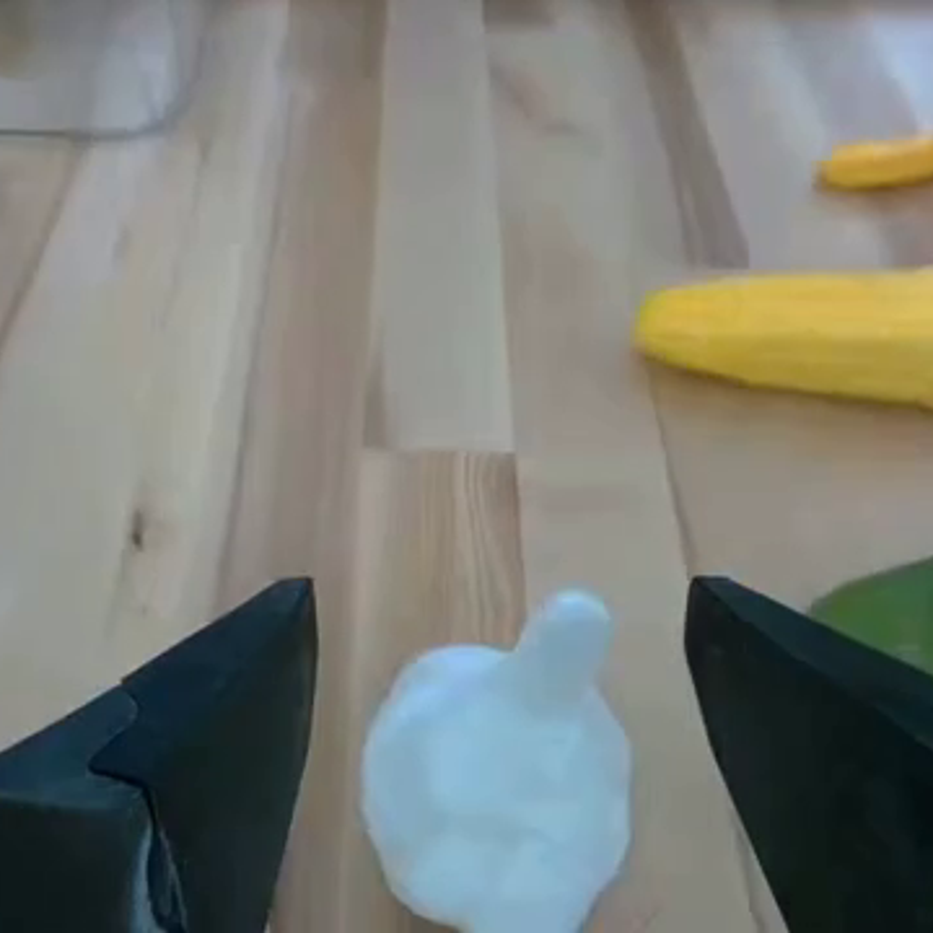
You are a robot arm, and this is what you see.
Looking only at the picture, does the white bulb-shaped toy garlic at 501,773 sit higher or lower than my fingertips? lower
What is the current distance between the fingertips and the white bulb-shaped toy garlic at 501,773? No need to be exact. approx. 5 cm
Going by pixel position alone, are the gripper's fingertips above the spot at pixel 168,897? yes
